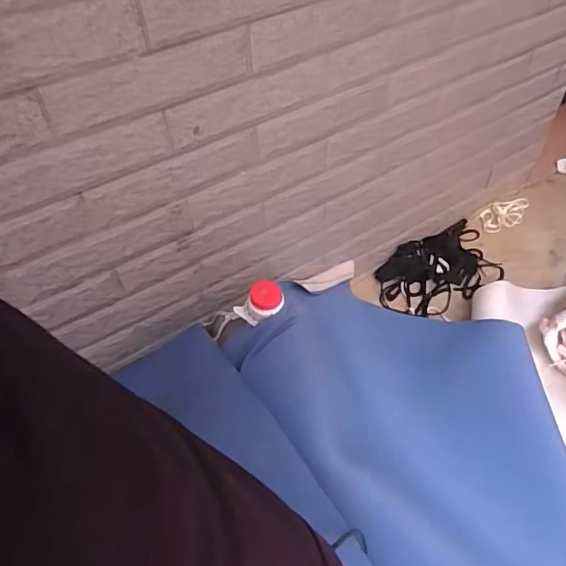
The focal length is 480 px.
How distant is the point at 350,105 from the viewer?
72.8 centimetres

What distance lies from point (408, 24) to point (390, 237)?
44.7cm

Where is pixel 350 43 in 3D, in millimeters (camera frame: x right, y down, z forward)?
(93, -329, 660)

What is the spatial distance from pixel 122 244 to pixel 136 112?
18.0 cm

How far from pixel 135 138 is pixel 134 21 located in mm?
125

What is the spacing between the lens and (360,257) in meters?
1.02

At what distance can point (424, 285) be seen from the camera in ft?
3.53

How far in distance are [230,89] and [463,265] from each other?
0.74 meters

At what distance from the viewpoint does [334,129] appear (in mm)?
739

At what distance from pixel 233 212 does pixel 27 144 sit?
302 mm

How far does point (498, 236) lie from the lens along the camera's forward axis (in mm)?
1179

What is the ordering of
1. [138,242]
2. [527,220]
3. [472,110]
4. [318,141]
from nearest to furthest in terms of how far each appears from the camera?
[138,242] < [318,141] < [472,110] < [527,220]

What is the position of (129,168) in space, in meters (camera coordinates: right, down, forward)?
(-0.186, -0.139, 0.582)

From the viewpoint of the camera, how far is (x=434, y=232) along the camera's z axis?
1.15 metres

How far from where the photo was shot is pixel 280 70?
2.041 ft

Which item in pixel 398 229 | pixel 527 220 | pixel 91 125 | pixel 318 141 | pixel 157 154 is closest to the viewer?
pixel 91 125

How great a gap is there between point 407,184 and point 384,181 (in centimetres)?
7.8

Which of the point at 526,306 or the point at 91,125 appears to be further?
the point at 526,306

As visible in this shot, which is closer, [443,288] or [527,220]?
[443,288]

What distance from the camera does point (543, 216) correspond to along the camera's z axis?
123.9 centimetres

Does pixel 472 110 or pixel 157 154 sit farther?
pixel 472 110

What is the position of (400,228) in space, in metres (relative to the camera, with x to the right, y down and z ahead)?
(0.255, -0.119, 1.046)

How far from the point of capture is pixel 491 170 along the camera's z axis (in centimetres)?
111.7
